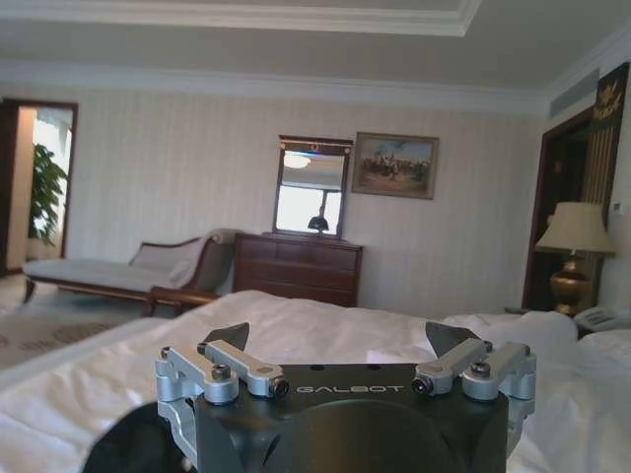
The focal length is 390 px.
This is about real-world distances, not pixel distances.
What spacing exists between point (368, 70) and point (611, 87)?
1.794 metres

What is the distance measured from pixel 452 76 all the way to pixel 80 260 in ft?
12.765

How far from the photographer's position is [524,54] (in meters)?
2.887

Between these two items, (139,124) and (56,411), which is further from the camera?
(139,124)

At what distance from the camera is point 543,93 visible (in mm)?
3460

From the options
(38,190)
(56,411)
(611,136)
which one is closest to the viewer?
(56,411)

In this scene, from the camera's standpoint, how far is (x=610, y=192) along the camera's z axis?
239.3 cm

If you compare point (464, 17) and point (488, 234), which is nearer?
point (464, 17)

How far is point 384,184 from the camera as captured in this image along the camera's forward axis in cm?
368.6

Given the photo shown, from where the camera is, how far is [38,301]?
352.1 cm

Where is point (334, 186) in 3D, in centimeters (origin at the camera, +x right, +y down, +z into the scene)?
(17.6, -52.1, 372.2)

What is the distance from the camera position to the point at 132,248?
400.4cm

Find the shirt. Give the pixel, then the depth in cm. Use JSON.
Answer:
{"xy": [133, 448], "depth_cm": 56.4}

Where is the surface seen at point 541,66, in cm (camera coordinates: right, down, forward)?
(177.4, -137.5, 303.1)

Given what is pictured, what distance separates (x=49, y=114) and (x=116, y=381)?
174.76 inches

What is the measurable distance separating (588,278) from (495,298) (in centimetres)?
132.0

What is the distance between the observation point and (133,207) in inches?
157.13

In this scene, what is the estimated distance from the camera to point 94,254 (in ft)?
13.278
